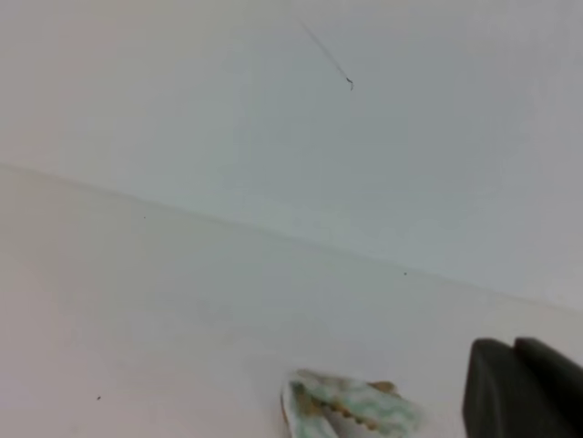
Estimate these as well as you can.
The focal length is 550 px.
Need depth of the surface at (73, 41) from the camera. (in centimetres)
Depth: 55.3 cm.
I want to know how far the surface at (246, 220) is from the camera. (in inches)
It's roughly 24.5 in from the lens.
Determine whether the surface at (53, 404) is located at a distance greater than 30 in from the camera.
No
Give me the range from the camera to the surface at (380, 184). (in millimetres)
The camera is 547 mm from the surface at (380, 184).
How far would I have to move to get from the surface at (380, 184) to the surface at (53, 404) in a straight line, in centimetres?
Straight line: 34.5 cm.
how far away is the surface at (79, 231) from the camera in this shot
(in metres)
I'd estimate 0.570 m.
